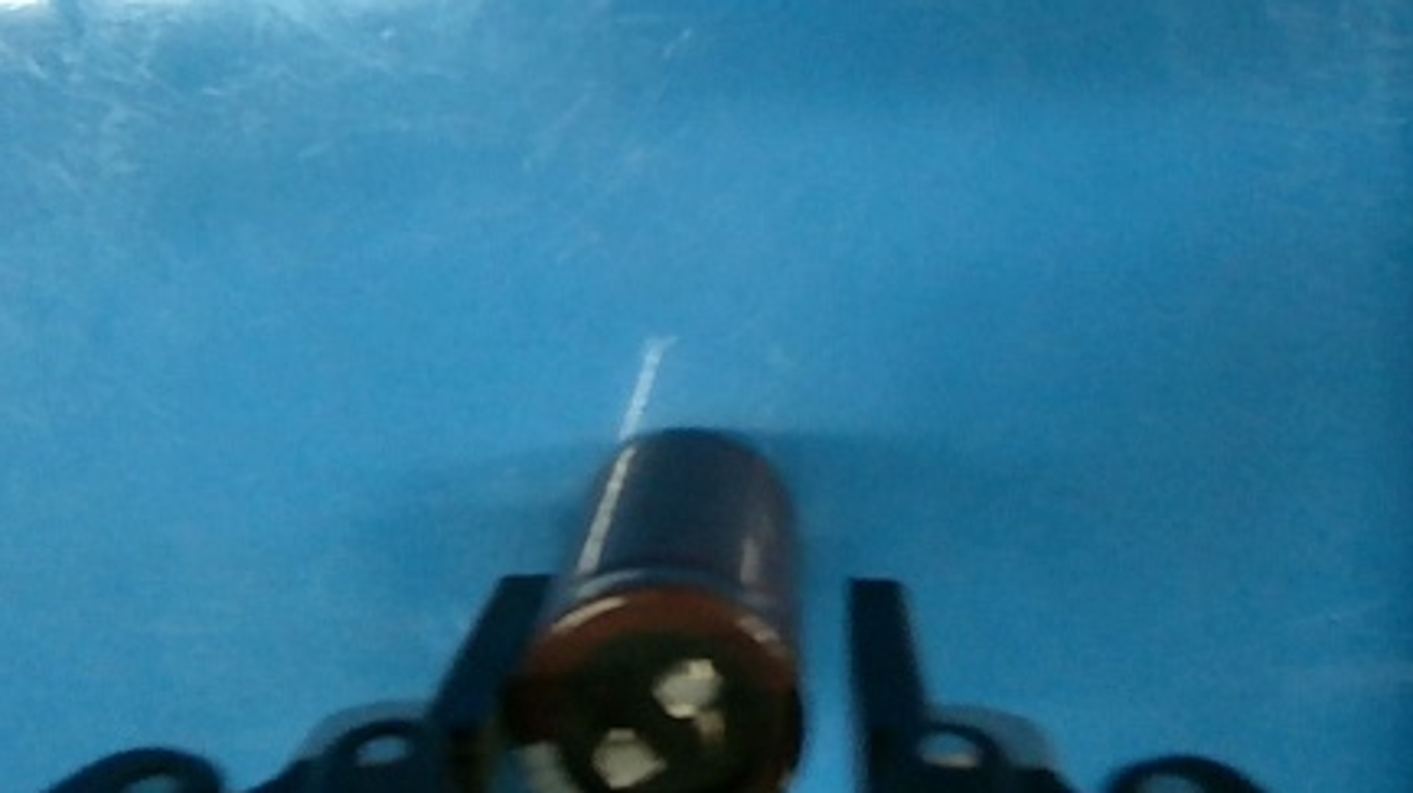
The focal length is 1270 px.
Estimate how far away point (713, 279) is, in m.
0.160
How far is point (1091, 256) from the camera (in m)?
0.159
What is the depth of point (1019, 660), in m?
0.171
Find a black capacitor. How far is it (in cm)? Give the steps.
Location: (670, 615)
Endpoints: (552, 585), (803, 703)
Size in the image = sqrt((803 - 552)^2 + (703 - 585)^2) = 277 px
Real size ≈ 2.8 cm
Distance from the camera = focal length * real size / size in the image = 1270 * 2.8 / 277 = 12.8 cm
